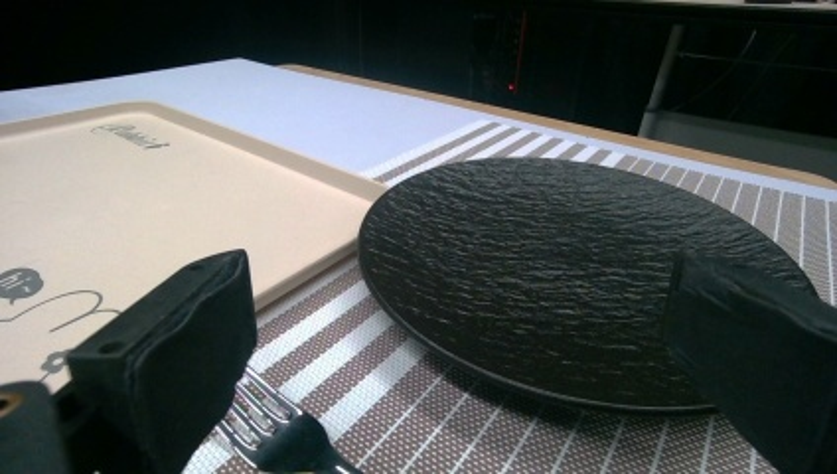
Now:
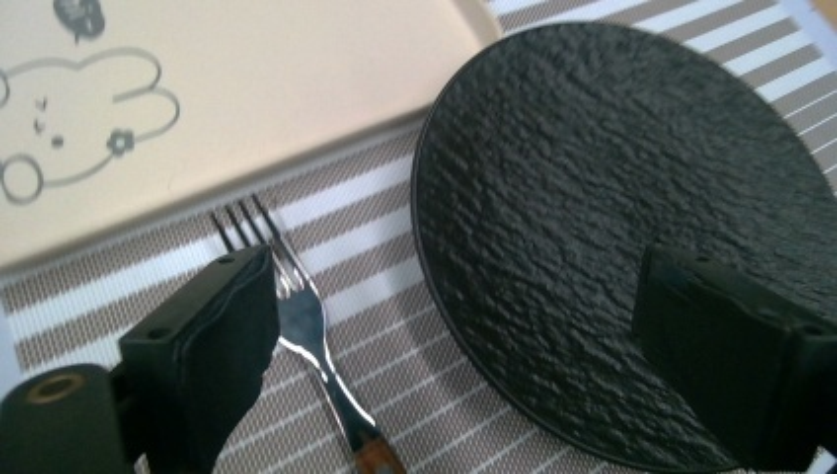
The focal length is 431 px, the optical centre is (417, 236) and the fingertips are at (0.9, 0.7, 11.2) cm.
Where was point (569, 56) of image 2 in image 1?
[448, 184]
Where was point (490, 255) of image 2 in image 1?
[463, 311]
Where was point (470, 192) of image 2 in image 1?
[420, 276]
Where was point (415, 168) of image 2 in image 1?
[363, 268]
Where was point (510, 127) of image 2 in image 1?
[429, 233]
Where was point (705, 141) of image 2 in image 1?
[576, 198]
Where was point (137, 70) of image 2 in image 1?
[76, 304]
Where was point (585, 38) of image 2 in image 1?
[452, 172]
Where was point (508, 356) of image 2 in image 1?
[528, 370]
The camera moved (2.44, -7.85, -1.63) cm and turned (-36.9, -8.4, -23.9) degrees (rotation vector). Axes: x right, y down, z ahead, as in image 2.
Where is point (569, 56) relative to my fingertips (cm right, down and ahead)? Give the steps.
Same point in image 1: (448, 184)
Lens distortion: small
Corrected for the turn = (448, 184) rotated by (36.9, 8.4, 23.9) degrees = (636, -129)
Disparity in y = -129 - 56 = -185 px
Pixels from centre = -129 - 236 = -365 px
Depth = (focal length * move down - pixels from centre * move ahead) / disparity = (431 * (-7.85) - (-365) * (-1.63)) / (-185) = (-3383.35 - 594.95) / (-185) = -3978.3 / (-185) = 21.5 cm
Right of the camera = (x - centre x) * depth / focal length = (569 - 417) * 21.5 / 431 = 7.6 cm
Down from the camera = (y - centre y) * depth / focal length = (56 - 236) * 21.5 / 431 = -9.0 cm
Offset = (right, down, depth) - fingertips = (7.6, -9.0, 21.5) - (0.9, 0.7, 11.2) = (6.7, -9.7, 10.3) cm
Would closing now pinch that exact spot? no
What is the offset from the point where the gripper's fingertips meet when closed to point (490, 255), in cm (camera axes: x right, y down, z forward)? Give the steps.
Same point in image 1: (463, 311)
Lens distortion: small
Corrected for the turn = (463, 311) rotated by (36.9, 8.4, 23.9) degrees = (560, 53)
Disparity in y = 53 - 255 = -202 px
Pixels from centre = 53 - 236 = -183 px
Depth = (focal length * move down - pixels from centre * move ahead) / disparity = (431 * (-7.85) - (-183) * (-1.63)) / (-202) = (-3383.35 - 298.29) / (-202) = -3681.64 / (-202) = 18.2 cm
Right of the camera = (x - centre x) * depth / focal length = (490 - 417) * 18.2 / 431 = 3.1 cm
Down from the camera = (y - centre y) * depth / focal length = (255 - 236) * 18.2 / 431 = 0.8 cm
Offset = (right, down, depth) - fingertips = (3.1, 0.8, 18.2) - (0.9, 0.7, 11.2) = (2.2, 0.1, 7.0) cm
Would closing now pinch that exact spot? no
